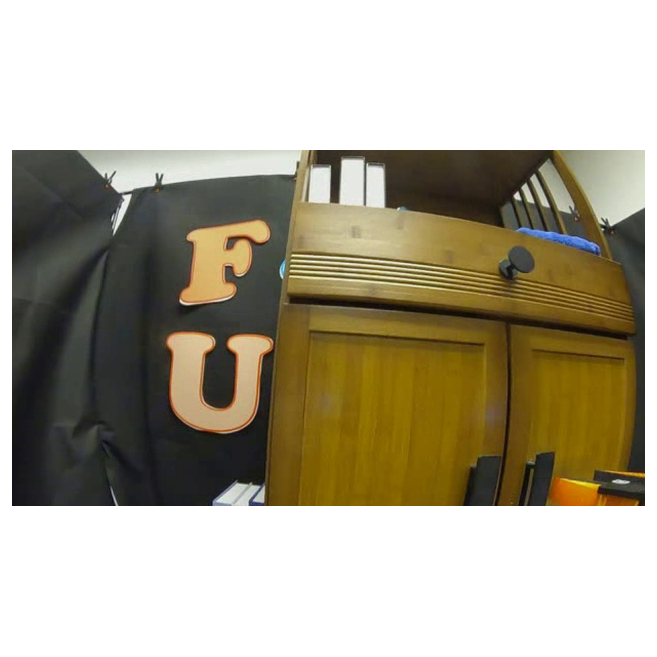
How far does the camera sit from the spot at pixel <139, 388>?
74.1 centimetres
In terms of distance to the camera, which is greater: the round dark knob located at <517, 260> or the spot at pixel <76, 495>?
The spot at pixel <76, 495>
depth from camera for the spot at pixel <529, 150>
50.7 centimetres
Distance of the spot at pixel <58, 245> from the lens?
61.0 centimetres
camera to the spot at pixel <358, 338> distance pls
32.4 centimetres
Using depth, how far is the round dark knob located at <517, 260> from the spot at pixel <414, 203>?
49.3 centimetres
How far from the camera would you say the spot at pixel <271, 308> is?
79.6 centimetres
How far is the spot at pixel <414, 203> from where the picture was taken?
73.1 centimetres
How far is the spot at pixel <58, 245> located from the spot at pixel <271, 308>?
61.3 centimetres
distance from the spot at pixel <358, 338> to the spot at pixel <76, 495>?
80.1 centimetres
